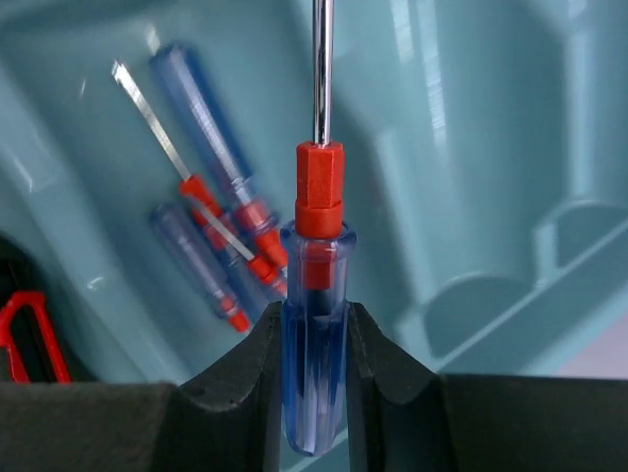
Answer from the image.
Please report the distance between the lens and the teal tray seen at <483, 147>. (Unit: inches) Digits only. 10.2
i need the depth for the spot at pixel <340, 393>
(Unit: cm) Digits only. 13.5
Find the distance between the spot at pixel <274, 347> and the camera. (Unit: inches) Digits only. 4.1
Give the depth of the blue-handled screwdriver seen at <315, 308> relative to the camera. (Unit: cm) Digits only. 12.2
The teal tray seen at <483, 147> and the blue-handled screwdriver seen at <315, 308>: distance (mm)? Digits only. 188
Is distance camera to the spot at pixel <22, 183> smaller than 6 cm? no
